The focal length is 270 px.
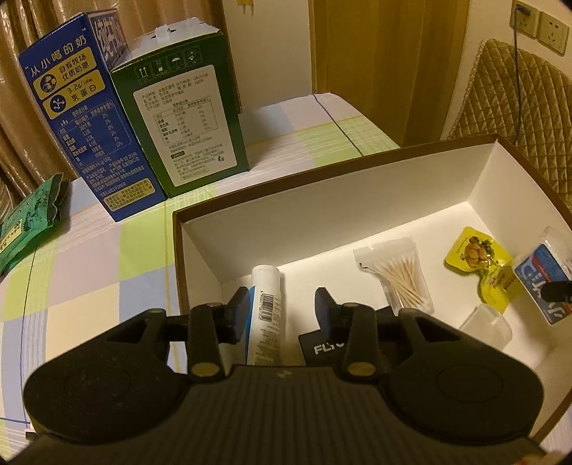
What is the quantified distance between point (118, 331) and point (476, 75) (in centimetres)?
80.9

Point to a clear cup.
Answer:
(486, 322)

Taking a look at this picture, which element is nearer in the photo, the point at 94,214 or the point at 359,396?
the point at 359,396

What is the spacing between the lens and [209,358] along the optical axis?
0.065m

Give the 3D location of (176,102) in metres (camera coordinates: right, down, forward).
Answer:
(-0.119, -0.140, 0.253)

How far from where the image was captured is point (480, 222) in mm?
281

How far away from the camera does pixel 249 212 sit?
20.0 cm

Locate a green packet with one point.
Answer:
(29, 222)

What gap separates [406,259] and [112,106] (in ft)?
1.143

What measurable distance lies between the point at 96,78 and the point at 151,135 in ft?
0.326

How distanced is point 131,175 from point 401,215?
12.86 inches

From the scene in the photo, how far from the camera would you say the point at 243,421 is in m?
0.044

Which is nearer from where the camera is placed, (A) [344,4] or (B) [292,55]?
(A) [344,4]

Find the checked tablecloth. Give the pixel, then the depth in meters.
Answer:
[89,268], 0.291 meters

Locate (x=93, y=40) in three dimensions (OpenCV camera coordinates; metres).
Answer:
(-0.185, -0.183, 0.158)

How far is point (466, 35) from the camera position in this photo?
46.5cm

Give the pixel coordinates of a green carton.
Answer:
[186,118]

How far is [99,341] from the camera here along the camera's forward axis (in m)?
0.062

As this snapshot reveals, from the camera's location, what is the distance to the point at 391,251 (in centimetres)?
25.9

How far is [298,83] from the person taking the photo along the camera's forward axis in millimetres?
550

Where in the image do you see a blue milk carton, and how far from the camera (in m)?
(82,118), 0.211 m

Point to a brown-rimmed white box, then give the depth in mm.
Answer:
[322,215], 228 mm

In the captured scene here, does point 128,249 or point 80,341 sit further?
point 128,249
